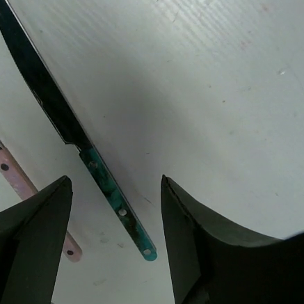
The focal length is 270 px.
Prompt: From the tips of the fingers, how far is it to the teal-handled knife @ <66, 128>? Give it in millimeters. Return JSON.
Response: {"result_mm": 66}

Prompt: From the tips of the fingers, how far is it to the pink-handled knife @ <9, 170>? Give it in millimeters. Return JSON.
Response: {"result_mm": 100}

